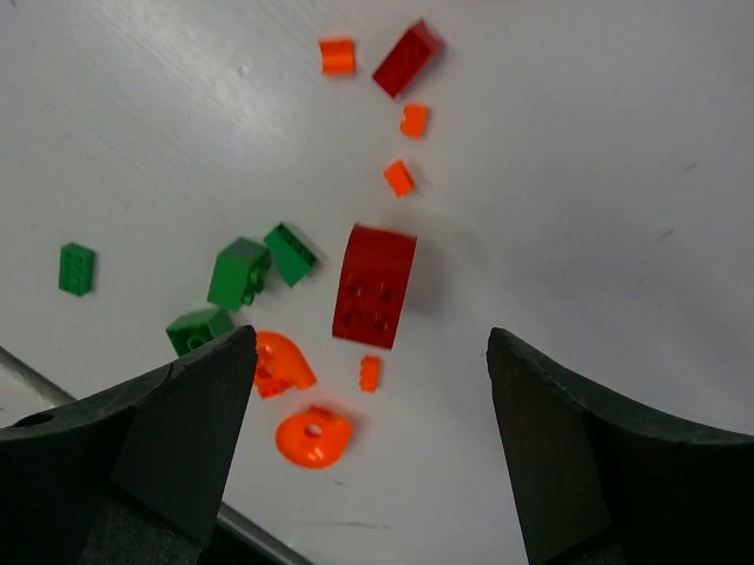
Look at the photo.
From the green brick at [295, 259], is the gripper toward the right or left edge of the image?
right

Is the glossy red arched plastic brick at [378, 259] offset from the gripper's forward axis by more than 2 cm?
yes

